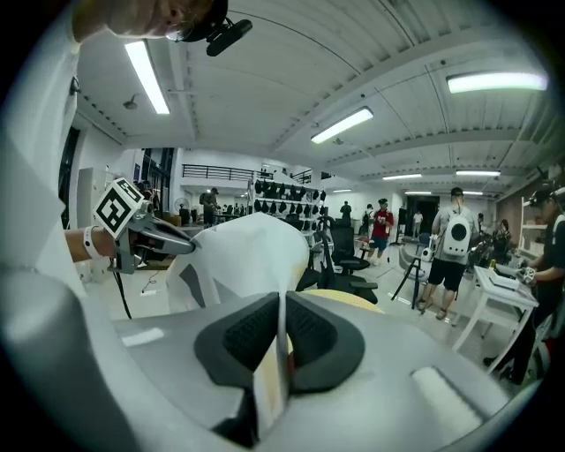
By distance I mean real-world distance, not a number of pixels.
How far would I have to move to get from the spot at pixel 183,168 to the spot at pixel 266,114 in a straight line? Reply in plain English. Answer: A straight line from the spot at pixel 183,168 to the spot at pixel 266,114 would be 24.7 feet long.
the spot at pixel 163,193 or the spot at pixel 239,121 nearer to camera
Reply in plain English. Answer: Depth-wise, of the spot at pixel 163,193 and the spot at pixel 239,121, the nearer is the spot at pixel 239,121.
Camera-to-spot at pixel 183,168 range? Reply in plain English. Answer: In camera coordinates, the spot at pixel 183,168 has a depth of 21.8 feet.
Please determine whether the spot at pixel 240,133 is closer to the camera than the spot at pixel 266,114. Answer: no
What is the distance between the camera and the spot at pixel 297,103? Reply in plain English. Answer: The distance from the camera to the spot at pixel 297,103 is 5.4 feet.
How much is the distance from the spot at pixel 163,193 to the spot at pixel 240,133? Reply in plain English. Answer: The distance from the spot at pixel 163,193 to the spot at pixel 240,133 is 17.8 feet.
